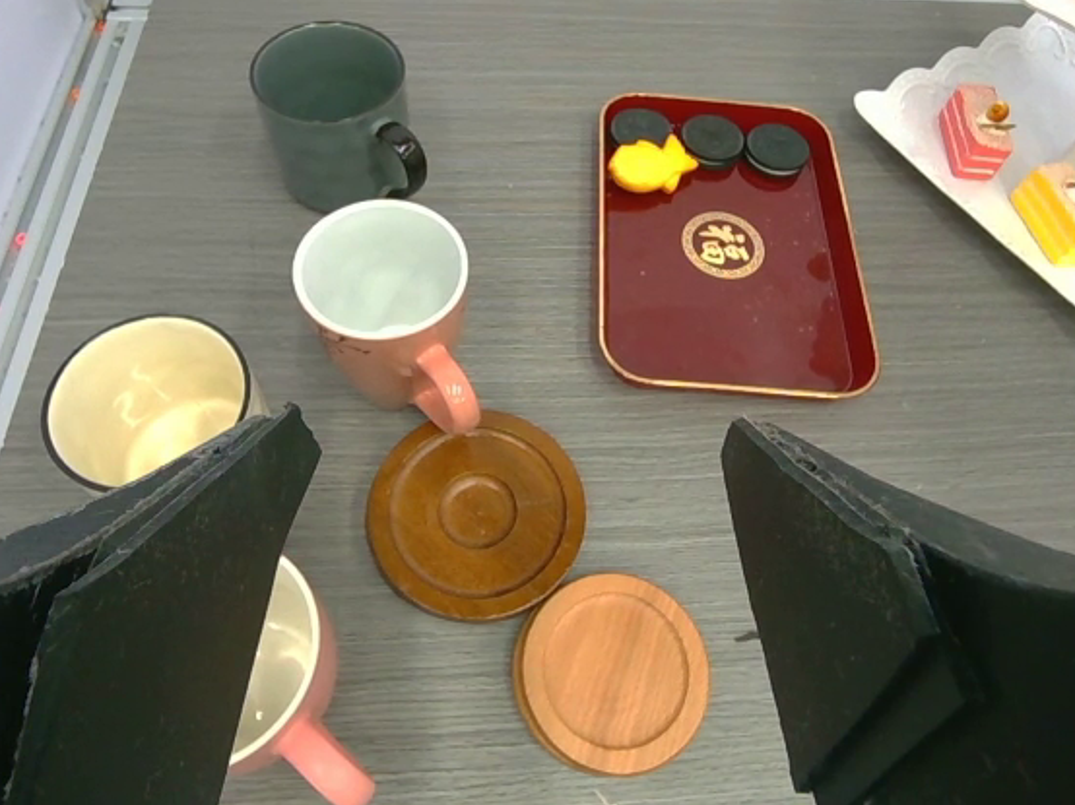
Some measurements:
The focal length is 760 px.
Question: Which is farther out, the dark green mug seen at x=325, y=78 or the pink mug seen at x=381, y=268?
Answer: the dark green mug

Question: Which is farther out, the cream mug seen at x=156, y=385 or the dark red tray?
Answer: the dark red tray

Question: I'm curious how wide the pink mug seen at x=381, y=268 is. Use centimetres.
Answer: 6.7 centimetres

